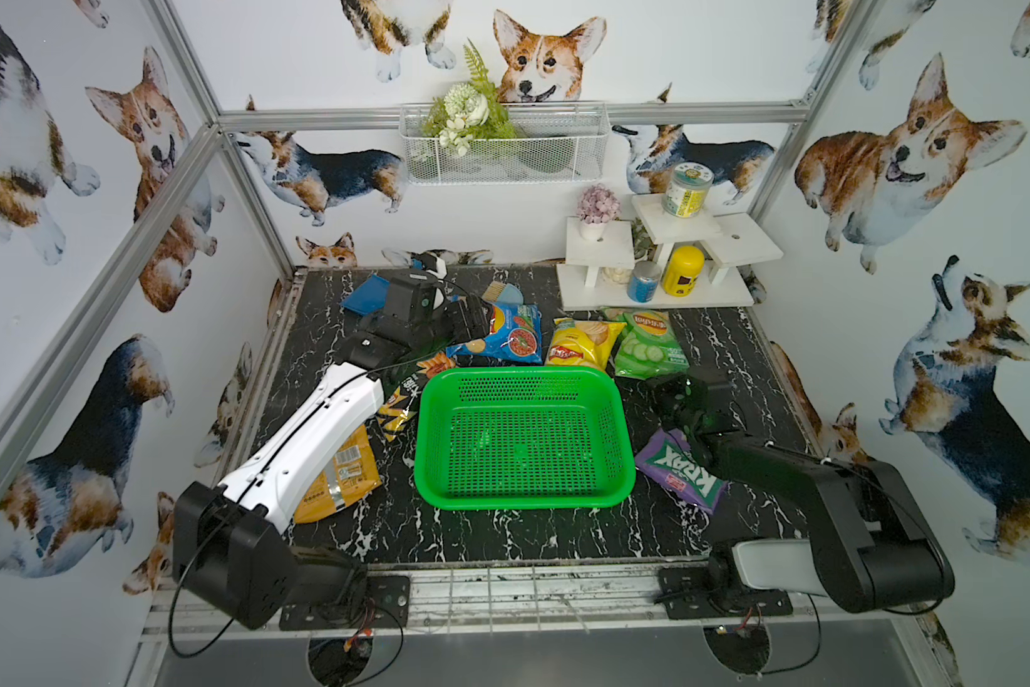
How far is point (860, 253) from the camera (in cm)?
86.1
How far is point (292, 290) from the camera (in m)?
1.23
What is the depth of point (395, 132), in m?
0.94
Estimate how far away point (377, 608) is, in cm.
74.4
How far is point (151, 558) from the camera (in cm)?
75.5
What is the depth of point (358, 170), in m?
1.05
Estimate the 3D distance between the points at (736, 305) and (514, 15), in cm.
82.5
